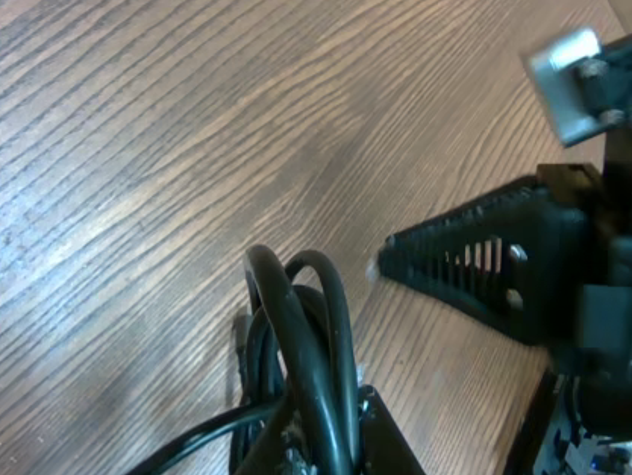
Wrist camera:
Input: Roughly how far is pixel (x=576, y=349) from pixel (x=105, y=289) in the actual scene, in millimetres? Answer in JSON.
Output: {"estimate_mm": 234}
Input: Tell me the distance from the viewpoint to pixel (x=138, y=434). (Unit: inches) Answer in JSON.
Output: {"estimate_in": 10.7}
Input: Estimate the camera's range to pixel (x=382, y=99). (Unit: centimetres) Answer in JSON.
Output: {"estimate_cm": 41.2}
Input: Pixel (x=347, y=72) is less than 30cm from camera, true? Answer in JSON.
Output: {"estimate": false}
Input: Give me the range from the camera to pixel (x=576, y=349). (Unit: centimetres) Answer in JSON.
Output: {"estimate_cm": 18.4}
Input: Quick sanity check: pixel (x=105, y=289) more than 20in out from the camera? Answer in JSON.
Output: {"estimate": false}
